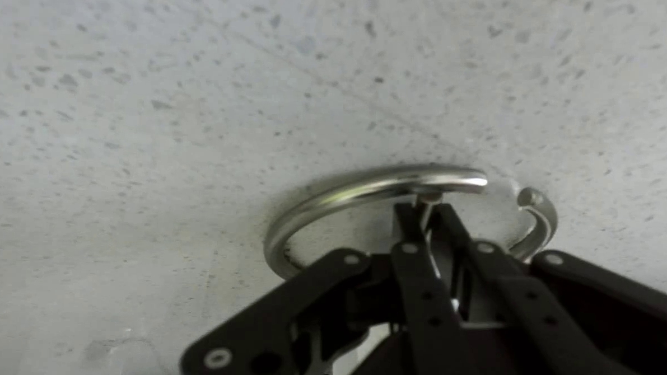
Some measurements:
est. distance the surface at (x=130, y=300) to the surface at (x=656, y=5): 29.5 cm
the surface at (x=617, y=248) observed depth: 22.9 cm
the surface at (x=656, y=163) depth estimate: 15.8 cm
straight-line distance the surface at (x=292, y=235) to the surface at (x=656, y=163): 14.9 cm
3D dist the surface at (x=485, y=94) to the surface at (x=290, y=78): 5.8 cm
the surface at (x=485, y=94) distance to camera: 12.3 cm
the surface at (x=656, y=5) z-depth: 9.9 cm
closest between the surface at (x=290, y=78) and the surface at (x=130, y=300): the surface at (x=290, y=78)
